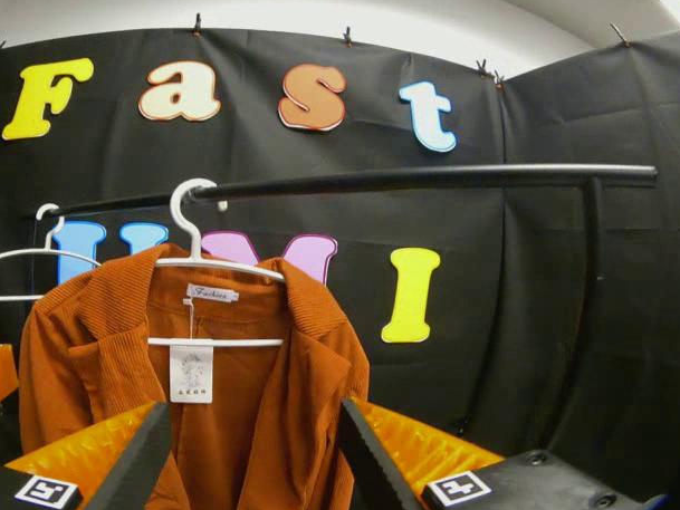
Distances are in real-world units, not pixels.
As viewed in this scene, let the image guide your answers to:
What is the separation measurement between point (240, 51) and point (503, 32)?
169.9cm

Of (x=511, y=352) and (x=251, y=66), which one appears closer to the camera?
(x=251, y=66)

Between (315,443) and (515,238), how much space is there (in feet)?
3.381

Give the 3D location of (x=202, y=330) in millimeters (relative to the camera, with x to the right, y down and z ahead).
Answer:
(-145, 95, 358)

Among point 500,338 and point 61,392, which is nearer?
point 61,392

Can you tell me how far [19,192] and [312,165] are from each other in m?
0.812

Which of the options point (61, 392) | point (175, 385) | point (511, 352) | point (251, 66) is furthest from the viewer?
point (511, 352)

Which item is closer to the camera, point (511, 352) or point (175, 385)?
point (175, 385)

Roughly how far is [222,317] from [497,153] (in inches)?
47.37

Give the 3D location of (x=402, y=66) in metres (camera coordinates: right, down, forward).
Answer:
(0.264, -0.744, 1.105)

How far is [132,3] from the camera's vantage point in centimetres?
98.4

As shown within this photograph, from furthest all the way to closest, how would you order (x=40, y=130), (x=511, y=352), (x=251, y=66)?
(x=511, y=352) → (x=251, y=66) → (x=40, y=130)

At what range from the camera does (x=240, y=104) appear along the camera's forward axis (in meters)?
0.878

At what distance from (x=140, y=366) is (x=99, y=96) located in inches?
35.96

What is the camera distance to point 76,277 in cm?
28.0

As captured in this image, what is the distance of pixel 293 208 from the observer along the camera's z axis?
88.0 centimetres

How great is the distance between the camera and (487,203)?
43.39 inches

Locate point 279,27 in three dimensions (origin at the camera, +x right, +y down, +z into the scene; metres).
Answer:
(-0.156, -0.907, 1.014)

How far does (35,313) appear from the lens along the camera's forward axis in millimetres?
250

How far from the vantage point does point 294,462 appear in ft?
1.123

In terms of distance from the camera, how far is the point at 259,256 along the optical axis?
0.830 metres

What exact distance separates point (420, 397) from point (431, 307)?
1.009 ft

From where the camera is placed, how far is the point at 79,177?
716 mm
